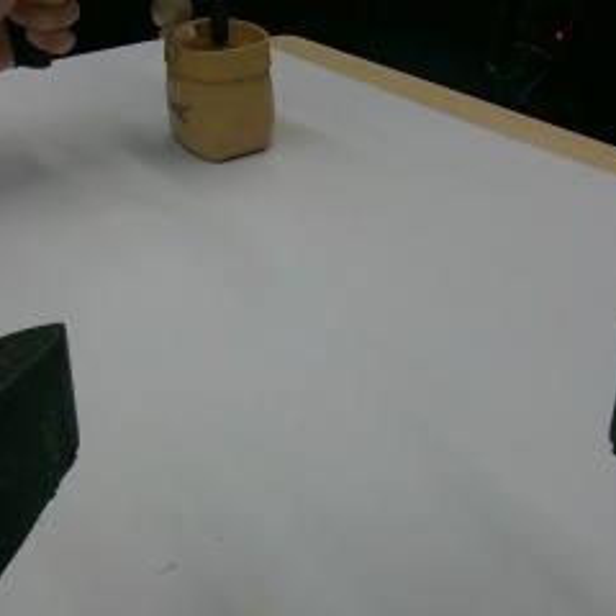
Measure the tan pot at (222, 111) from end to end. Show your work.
True size ≈ 7.3 cm
Opposite edges: (217, 46), (223, 158)
Apparent size = √((223 - 217)² + (158 - 46)²) = 112 px
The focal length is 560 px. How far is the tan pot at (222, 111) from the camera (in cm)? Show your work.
Depth = focal length · true size / apparent size = 560 · 7.3 / 112 = 36.5 cm
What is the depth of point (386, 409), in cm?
23.0
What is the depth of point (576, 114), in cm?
175.9
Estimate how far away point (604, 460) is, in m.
0.21
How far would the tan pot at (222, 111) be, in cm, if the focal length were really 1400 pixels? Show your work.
Depth = focal length · true size / apparent size = 1400 · 7.3 / 112 = 91.2 cm
